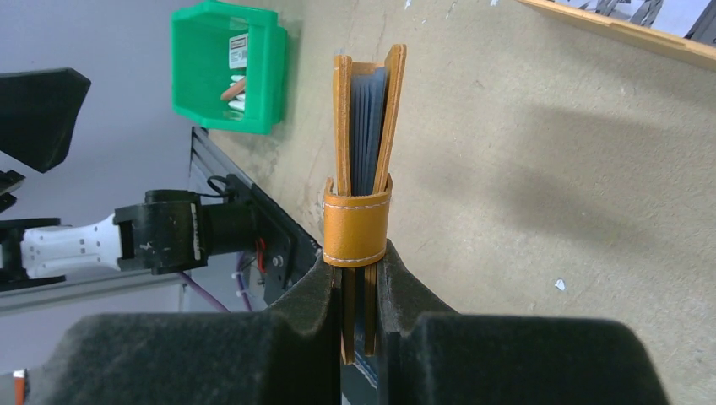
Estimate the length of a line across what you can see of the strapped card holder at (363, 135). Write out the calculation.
Physical size ≈ 1.9 cm
Opposite edges: (324, 198), (388, 205)
Apparent size = √((388 - 324)² + (205 - 198)²) = 64 px
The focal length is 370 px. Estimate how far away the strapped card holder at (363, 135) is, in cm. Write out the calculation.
Distance = focal length · physical size / apparent size = 370 · 1.9 / 64 = 11.0 cm
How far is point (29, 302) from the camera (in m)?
0.598
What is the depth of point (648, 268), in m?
0.164
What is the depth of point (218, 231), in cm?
42.3
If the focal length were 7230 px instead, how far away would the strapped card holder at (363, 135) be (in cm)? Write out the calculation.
Distance = focal length · physical size / apparent size = 7230 · 1.9 / 64 = 214.6 cm
